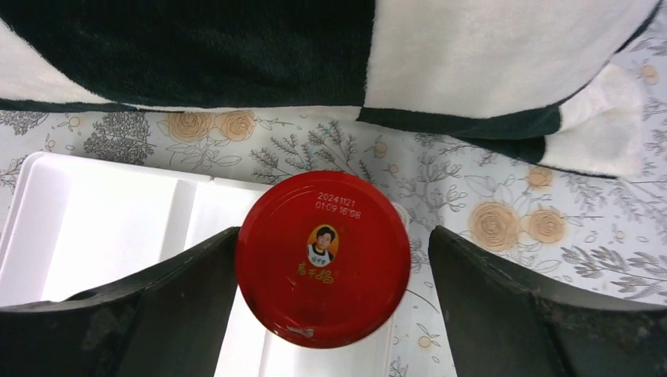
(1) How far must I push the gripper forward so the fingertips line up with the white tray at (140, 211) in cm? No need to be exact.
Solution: 8 centimetres
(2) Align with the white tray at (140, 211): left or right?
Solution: Left
